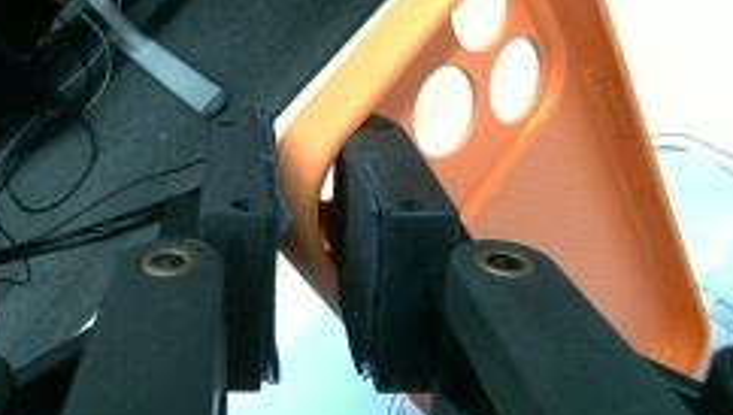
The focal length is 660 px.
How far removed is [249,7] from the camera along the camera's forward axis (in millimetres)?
1486

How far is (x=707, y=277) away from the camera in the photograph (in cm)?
22.1

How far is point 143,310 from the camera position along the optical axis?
65 mm

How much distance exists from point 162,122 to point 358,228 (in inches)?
55.07

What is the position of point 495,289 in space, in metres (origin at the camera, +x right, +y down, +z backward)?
(0.013, 0.008, -0.073)

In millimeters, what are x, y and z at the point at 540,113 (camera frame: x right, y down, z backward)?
(34, -19, -138)

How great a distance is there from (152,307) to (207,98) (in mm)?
1325

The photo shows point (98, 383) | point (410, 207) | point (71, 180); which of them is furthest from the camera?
point (71, 180)

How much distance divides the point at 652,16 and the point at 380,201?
9.29 inches

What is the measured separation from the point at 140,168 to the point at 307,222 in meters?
1.341

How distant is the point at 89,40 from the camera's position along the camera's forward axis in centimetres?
168.0

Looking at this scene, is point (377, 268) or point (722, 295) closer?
point (377, 268)

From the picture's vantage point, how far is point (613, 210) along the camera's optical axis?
0.538 ft

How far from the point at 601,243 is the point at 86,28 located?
182.6cm

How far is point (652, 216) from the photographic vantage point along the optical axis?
0.536ft

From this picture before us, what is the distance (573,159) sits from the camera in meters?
0.149

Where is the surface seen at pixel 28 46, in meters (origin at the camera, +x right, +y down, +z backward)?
(-0.907, -0.432, -1.626)

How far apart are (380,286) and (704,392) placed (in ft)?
0.112

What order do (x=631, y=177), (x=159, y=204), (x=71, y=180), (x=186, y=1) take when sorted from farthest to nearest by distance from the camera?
1. (x=186, y=1)
2. (x=71, y=180)
3. (x=159, y=204)
4. (x=631, y=177)

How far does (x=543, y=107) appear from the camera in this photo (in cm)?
13.7

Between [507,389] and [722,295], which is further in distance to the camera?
[722,295]

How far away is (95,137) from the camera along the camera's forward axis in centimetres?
146.1

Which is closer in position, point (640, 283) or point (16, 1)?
point (640, 283)
